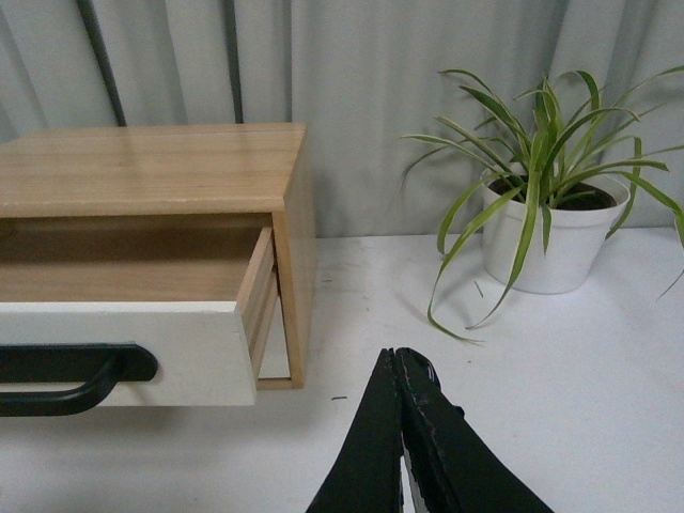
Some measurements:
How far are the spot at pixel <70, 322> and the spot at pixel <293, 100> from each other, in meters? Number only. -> 0.438
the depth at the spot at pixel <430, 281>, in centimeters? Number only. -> 61.6
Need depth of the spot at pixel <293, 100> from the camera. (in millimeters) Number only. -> 582
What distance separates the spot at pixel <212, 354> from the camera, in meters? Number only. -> 0.247
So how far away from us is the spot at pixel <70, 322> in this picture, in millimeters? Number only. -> 236
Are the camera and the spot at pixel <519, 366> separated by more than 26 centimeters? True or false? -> true
